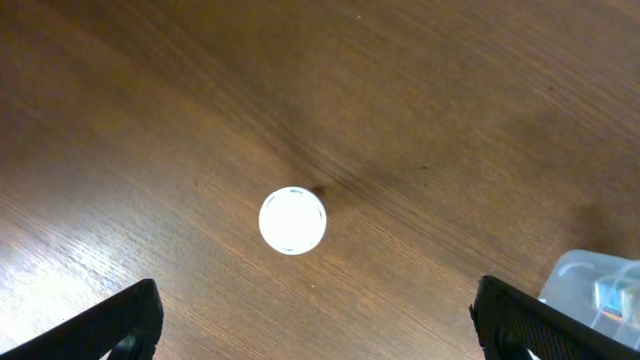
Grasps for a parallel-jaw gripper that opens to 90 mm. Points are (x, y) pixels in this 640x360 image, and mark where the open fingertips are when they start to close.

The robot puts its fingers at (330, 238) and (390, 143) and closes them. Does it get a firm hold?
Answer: No

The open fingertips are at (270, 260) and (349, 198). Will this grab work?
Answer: Yes

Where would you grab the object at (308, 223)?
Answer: [[274, 177], [325, 256]]

